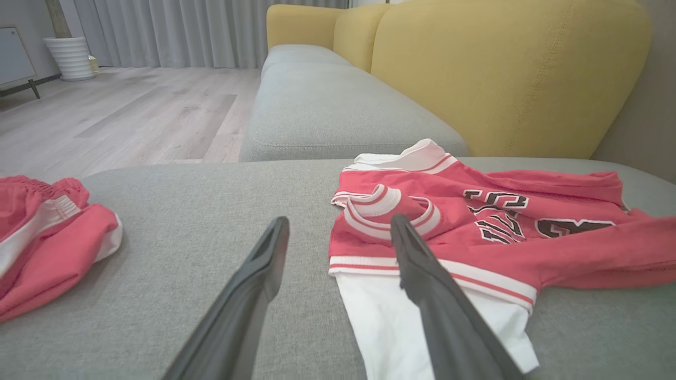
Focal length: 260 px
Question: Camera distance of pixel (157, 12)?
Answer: 2.85 meters

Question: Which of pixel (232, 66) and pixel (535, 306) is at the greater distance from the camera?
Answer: pixel (232, 66)

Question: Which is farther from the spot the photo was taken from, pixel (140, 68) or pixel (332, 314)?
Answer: pixel (140, 68)

